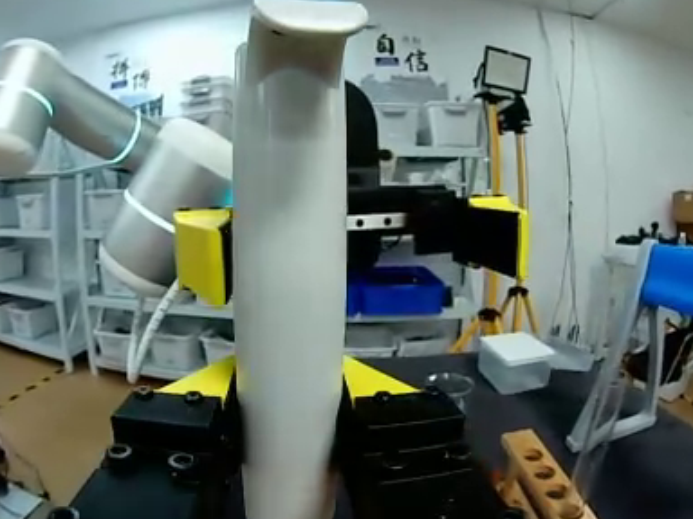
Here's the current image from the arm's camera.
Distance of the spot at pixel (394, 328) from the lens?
About 2.27 m
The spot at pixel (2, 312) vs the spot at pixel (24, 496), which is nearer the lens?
The spot at pixel (24, 496)
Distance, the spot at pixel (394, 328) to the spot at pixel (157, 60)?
About 2.51 m
